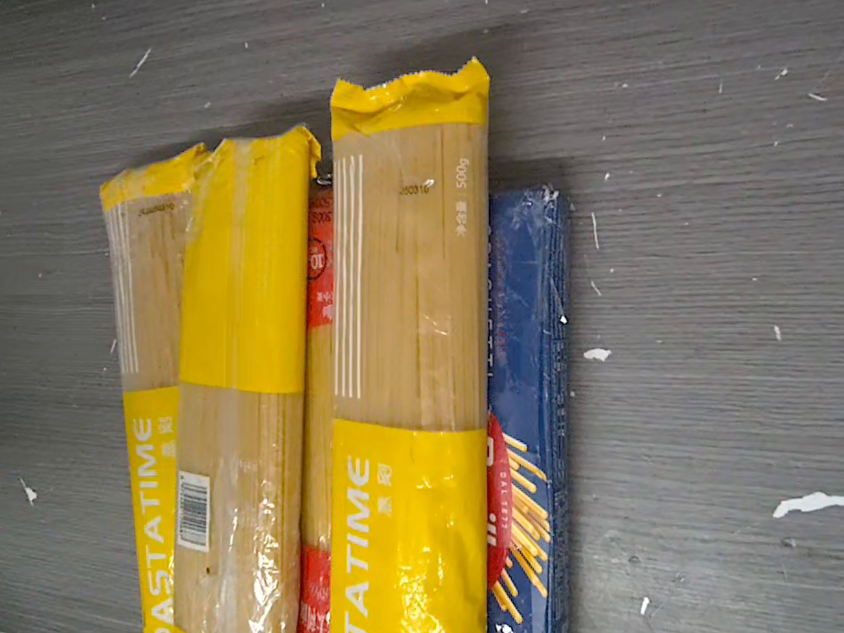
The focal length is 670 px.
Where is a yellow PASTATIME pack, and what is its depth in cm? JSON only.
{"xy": [406, 479], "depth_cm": 30.2}
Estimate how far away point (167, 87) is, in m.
0.433
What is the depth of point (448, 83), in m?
0.309
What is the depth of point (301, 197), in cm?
35.0
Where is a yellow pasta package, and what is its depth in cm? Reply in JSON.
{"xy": [406, 129], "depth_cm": 30.9}
